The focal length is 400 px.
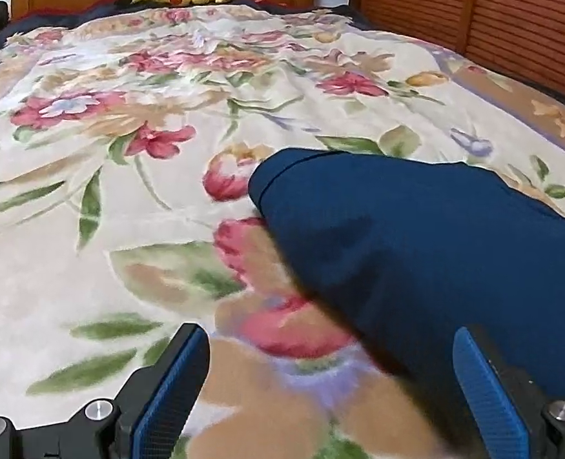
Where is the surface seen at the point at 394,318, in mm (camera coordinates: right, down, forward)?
(55, 45, 192)

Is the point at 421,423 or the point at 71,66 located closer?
the point at 421,423

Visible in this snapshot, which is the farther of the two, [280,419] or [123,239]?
[123,239]

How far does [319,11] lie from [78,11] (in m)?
0.992

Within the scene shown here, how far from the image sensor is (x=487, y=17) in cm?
83.1

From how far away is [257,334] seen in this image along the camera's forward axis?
236mm

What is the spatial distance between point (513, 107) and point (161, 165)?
563 mm

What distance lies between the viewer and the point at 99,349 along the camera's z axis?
21.8 centimetres

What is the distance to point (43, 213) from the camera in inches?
12.85

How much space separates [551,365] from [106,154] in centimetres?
45.0

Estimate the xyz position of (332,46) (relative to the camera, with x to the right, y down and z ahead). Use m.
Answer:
(0.113, -0.450, 0.907)

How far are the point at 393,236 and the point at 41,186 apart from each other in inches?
13.90

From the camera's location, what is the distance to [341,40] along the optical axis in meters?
0.958

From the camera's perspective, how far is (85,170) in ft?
1.292

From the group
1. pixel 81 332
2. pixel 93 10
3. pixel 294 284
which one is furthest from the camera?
pixel 93 10

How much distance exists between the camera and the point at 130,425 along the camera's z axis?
0.072 metres

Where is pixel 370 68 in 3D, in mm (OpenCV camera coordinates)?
(176, -334, 763)

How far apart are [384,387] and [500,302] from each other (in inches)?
3.40

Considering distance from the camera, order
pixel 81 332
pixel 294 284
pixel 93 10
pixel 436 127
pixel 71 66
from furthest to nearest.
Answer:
pixel 93 10 → pixel 71 66 → pixel 436 127 → pixel 294 284 → pixel 81 332

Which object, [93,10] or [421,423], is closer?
[421,423]

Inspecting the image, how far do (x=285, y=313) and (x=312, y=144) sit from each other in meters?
0.263

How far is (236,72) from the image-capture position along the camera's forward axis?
69.6 centimetres

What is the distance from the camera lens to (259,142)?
1.504 ft
